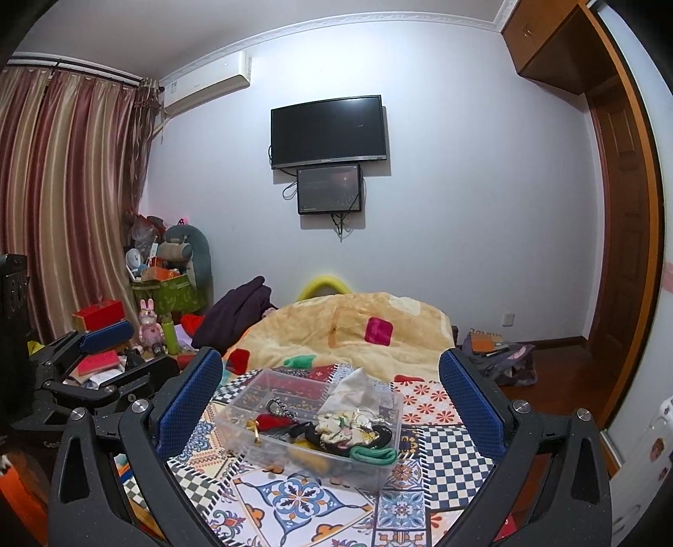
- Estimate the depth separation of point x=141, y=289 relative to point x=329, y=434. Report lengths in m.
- 1.20m
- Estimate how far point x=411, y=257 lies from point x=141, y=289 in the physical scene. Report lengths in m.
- 1.83m
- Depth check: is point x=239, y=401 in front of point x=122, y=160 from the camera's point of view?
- yes
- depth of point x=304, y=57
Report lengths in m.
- 1.35m
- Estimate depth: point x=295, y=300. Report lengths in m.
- 1.77m
